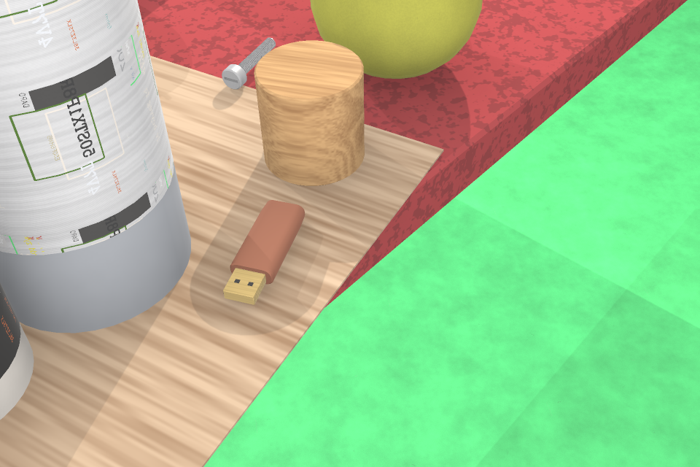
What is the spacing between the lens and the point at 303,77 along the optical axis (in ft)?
1.037

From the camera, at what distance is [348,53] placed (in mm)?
328

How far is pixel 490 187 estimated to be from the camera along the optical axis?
1.523 metres

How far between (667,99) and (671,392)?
78.4cm

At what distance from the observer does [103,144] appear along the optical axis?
0.238 meters

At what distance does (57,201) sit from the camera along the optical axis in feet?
0.790

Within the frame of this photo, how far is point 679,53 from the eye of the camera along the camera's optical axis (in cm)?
185.1

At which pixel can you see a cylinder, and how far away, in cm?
(311, 112), 30.9 cm

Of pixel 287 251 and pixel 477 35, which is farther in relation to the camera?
pixel 477 35

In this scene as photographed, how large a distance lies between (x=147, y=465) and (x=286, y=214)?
0.111 metres

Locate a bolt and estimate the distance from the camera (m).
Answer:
[240, 71], 0.384 m

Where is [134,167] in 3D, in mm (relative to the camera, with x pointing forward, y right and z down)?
(253, -69, -21)

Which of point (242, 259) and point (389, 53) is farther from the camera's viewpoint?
point (389, 53)

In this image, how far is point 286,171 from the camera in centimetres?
33.4

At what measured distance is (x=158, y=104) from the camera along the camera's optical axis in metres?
0.264

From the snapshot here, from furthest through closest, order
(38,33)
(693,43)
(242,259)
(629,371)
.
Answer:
(693,43) > (629,371) > (242,259) > (38,33)

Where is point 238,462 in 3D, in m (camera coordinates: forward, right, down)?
(1.114, -0.157, 0.323)

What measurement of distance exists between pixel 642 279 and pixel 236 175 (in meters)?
1.148

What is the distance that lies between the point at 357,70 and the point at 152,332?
0.130 m
